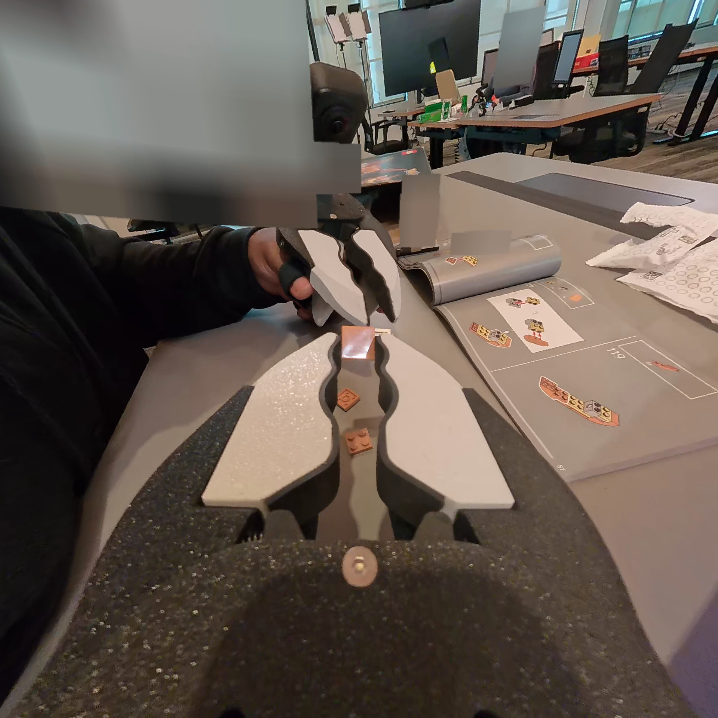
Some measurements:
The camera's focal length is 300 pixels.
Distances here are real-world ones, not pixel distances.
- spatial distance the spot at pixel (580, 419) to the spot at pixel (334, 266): 18.9 cm
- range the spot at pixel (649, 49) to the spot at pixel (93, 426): 596.2 cm
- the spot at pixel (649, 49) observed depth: 343.9 cm
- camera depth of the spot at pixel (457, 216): 49.5 cm
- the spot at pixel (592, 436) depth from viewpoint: 17.8 cm
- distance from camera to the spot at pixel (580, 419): 18.8 cm
